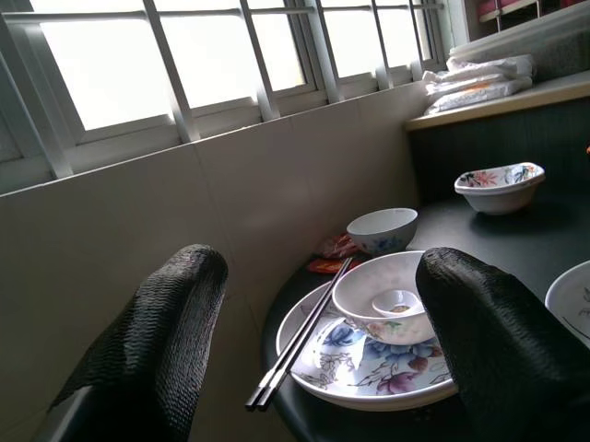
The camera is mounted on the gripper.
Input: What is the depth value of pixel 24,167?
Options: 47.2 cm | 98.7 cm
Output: 47.2 cm
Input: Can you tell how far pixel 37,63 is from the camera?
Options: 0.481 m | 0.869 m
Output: 0.481 m
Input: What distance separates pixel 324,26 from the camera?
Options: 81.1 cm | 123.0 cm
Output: 81.1 cm
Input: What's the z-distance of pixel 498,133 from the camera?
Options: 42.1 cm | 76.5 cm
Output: 76.5 cm
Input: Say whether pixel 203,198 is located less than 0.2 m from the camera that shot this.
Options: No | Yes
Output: No
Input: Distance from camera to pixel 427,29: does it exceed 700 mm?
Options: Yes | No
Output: Yes
